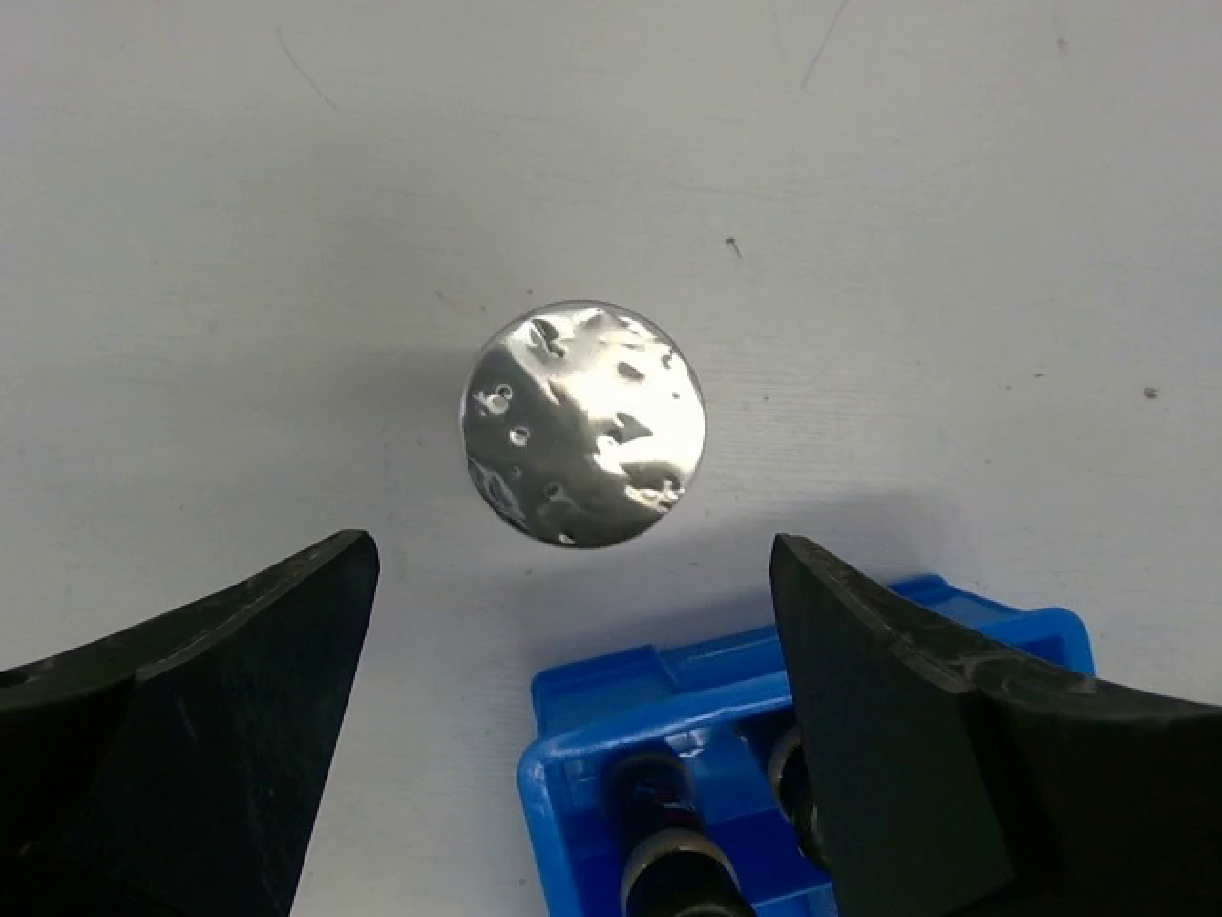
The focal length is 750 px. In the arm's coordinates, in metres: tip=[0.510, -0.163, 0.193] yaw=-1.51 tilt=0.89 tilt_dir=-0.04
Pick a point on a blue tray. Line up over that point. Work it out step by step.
Blue tray: pixel (684, 696)
Where the gripper would land: (562, 539)
Error right in the picture ≈ 0.044 m
Error up in the picture ≈ -0.060 m
Picture right, in the arm's axes = (cos(yaw), sin(yaw)) = (cos(-1.51), sin(-1.51)) = (0.061, -0.998)
Picture up, in the arm's axes = (-sin(yaw), cos(yaw)) = (0.998, 0.061)
Move = error right * picture right + error up * picture up = 0.044 * (0.061, -0.998) + (-0.060) * (0.998, 0.061) = (-0.057, -0.048) m
New position = tip + move = (0.510, -0.163) + (-0.057, -0.048) = (0.453, -0.211) m
Distance to move = sqrt((-0.057)^2 + (-0.048)^2) = 0.075 m
Lined up before the move (within 0.02 m)? 0.075 >= 0.02, so no
